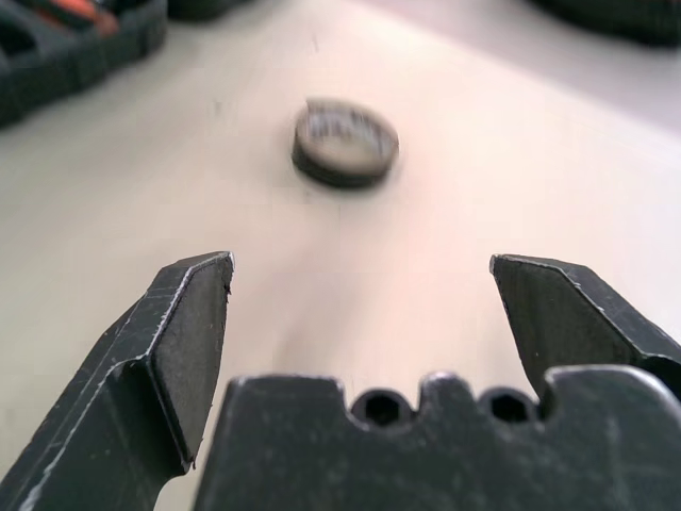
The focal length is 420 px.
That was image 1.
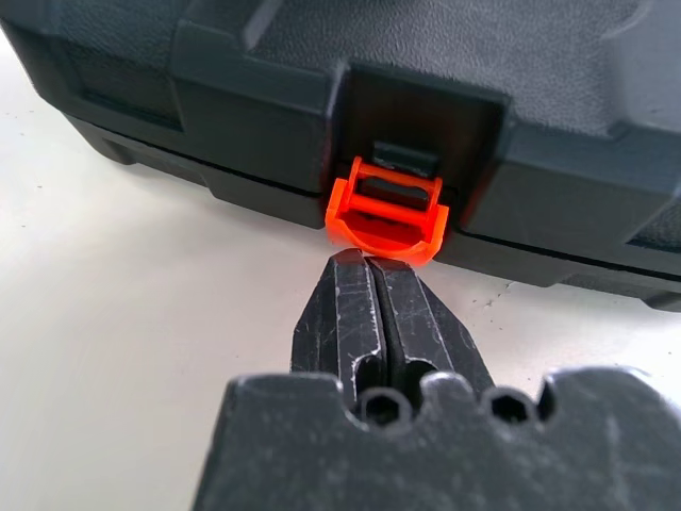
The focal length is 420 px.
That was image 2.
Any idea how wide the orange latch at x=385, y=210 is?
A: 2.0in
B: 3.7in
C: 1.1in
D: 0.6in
C
